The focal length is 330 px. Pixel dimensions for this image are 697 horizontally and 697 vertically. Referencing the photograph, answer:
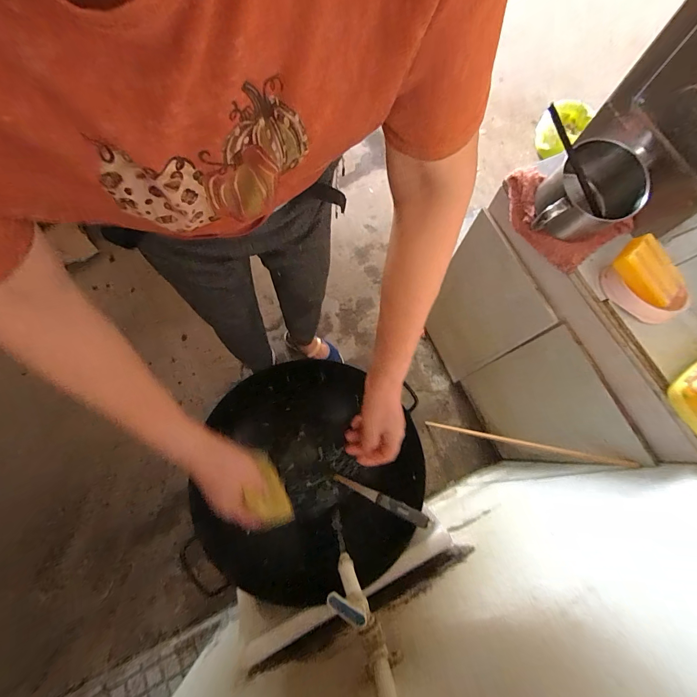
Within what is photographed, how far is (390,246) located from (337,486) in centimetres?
57.5

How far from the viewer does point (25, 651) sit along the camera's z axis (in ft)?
3.44

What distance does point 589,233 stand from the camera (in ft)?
2.12

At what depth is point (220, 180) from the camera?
276mm

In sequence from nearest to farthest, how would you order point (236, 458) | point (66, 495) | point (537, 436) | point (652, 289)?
point (236, 458), point (652, 289), point (537, 436), point (66, 495)

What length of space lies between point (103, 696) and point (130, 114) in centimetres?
151.7

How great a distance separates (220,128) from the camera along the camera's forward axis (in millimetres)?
228

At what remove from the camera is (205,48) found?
177 millimetres

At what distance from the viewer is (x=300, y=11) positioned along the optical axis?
0.620ft

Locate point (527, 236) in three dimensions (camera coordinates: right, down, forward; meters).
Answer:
(0.366, -0.228, 0.684)

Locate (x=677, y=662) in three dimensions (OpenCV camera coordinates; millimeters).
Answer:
(667, 637, 679)

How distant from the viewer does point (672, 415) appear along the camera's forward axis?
1.864 ft

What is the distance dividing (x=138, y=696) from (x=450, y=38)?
5.192ft

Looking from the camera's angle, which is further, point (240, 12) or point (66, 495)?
point (66, 495)

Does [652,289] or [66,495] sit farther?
[66,495]

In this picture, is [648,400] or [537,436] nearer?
[648,400]

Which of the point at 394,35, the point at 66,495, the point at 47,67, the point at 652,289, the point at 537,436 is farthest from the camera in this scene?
the point at 66,495

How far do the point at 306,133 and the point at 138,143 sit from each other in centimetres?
11.6

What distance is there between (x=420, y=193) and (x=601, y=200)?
0.52 metres

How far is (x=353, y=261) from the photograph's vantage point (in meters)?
1.46

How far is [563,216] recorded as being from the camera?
2.006 feet

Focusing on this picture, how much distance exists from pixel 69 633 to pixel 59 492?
445 millimetres

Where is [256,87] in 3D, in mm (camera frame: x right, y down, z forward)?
(-59, -169, 216)
